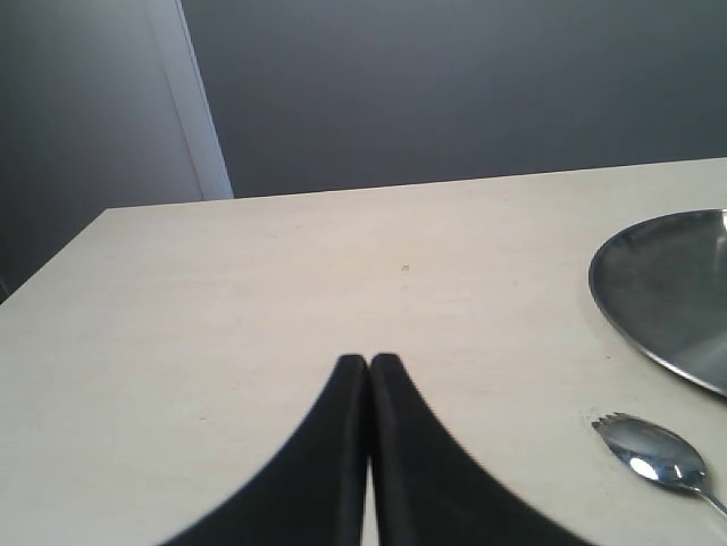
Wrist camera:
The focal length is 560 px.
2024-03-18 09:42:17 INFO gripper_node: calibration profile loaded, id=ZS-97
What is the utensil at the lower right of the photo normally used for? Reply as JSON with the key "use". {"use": "scooping up and eating food"}
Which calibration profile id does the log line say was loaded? The loaded calibration profile id is ZS-97.
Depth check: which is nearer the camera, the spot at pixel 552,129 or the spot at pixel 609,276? The spot at pixel 609,276.
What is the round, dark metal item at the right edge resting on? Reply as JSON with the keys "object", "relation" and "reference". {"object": "round metal plate", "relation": "on", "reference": "pale tabletop"}
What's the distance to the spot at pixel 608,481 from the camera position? ~31.3 cm.
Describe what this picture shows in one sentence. A pale tabletop with a dark metal plate and a shiny metal spork-like spoon at its right side, seen from behind a dark two-fingered gripper.
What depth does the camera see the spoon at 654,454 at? ~31.7 cm.
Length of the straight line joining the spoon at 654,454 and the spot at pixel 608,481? ~3.1 cm.
